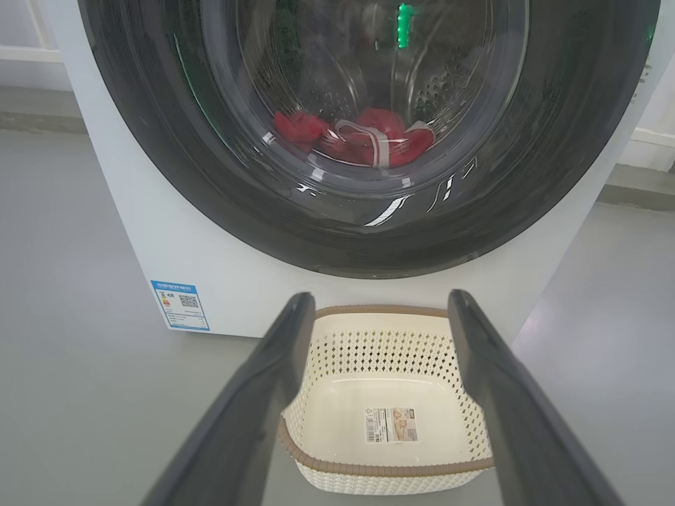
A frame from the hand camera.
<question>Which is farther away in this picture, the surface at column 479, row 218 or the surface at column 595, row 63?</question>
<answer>the surface at column 479, row 218</answer>
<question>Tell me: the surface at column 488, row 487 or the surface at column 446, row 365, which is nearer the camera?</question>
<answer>the surface at column 488, row 487</answer>
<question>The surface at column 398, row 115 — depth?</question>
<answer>47.0cm</answer>
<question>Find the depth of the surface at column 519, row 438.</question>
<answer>5.6cm</answer>
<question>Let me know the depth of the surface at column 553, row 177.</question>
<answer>33.3cm</answer>
